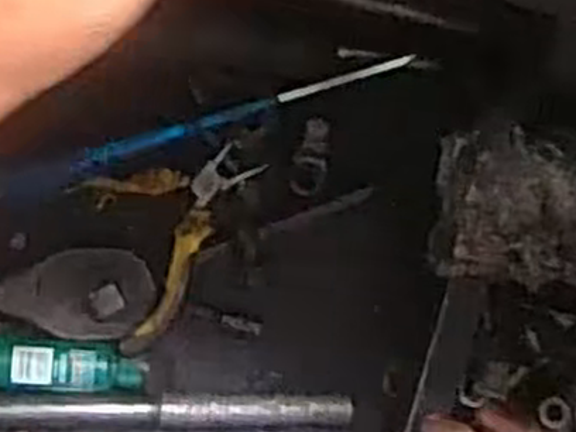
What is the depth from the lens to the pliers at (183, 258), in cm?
49.6
